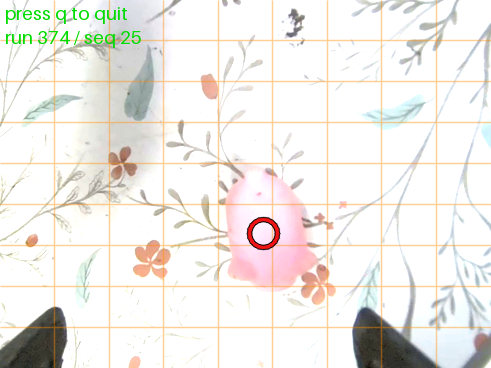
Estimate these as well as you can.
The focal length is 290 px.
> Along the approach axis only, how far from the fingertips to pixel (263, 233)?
2.2cm.
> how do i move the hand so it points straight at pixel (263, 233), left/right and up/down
Right 2.1cm / up 1.6cm.
